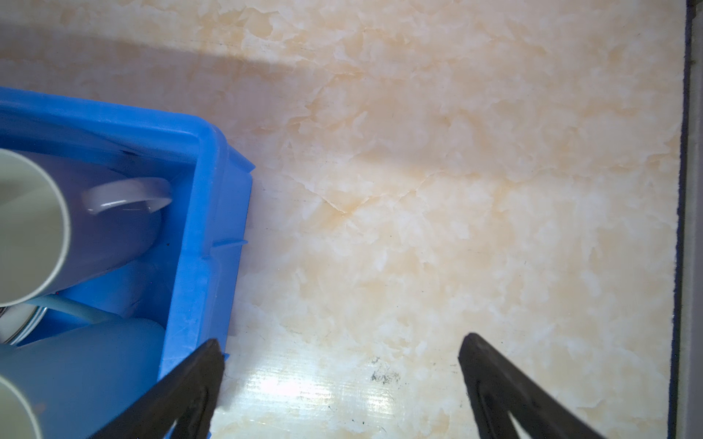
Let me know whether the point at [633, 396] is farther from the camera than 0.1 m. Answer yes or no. Yes.
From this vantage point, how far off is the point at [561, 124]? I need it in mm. 240 mm.
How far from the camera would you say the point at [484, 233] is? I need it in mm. 235 mm.
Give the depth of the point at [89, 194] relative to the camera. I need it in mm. 157 mm.
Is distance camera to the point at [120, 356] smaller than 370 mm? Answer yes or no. Yes.
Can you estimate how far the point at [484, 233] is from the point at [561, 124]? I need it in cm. 12.6 cm.
